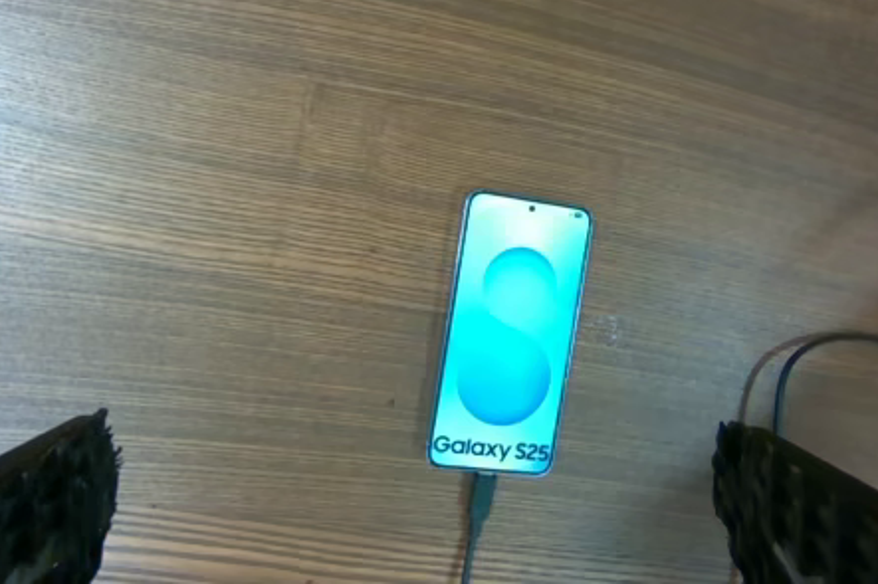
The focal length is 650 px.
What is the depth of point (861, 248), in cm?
39.4
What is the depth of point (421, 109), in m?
0.335
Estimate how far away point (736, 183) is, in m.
0.374
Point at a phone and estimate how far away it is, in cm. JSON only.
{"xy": [526, 236], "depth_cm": 33.9}
